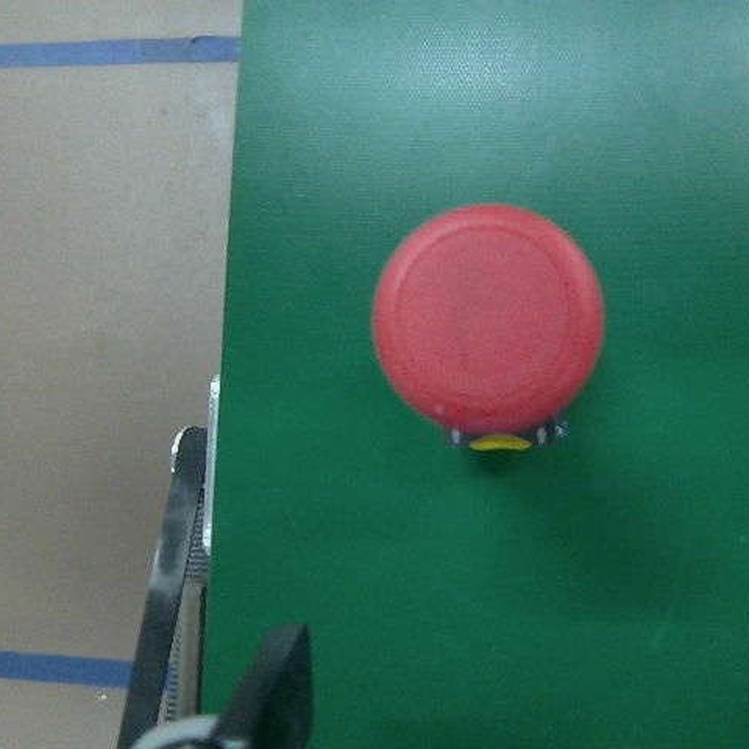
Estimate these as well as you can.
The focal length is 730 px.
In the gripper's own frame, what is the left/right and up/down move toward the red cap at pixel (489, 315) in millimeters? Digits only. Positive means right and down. -9, -71
